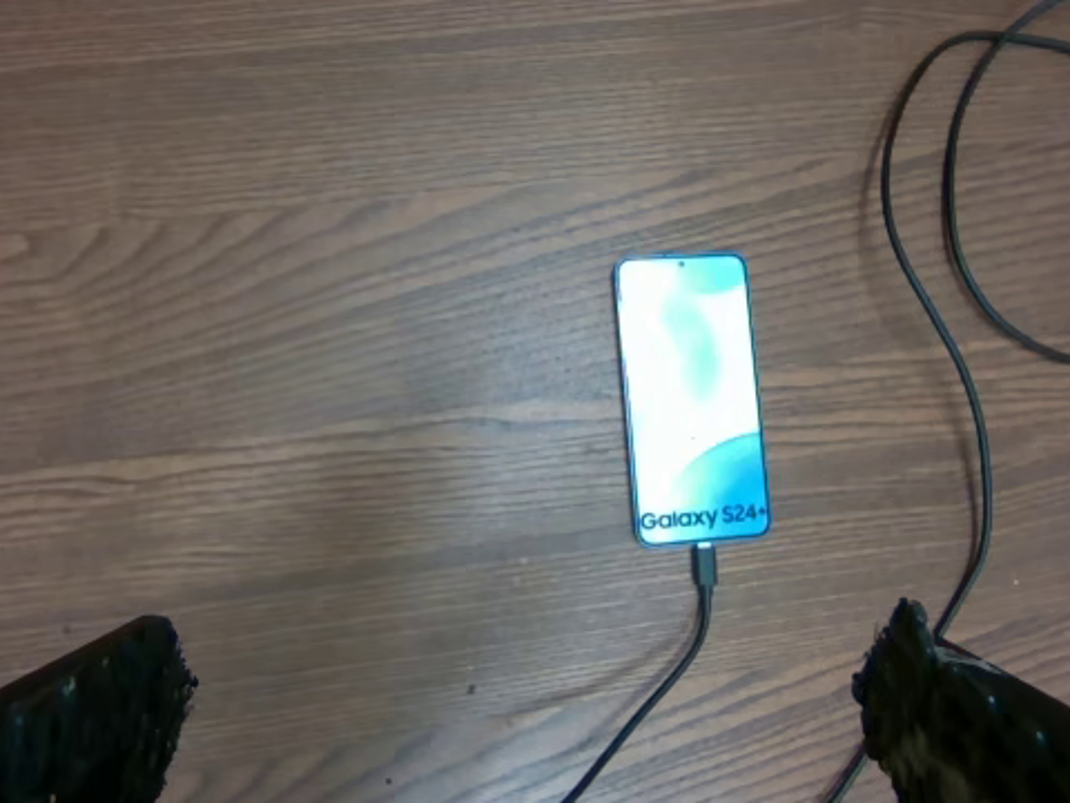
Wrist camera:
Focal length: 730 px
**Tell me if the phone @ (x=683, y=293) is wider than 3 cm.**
Yes.

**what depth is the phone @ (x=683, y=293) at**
Around 0.402 m.

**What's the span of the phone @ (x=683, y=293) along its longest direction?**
Around 0.155 m.

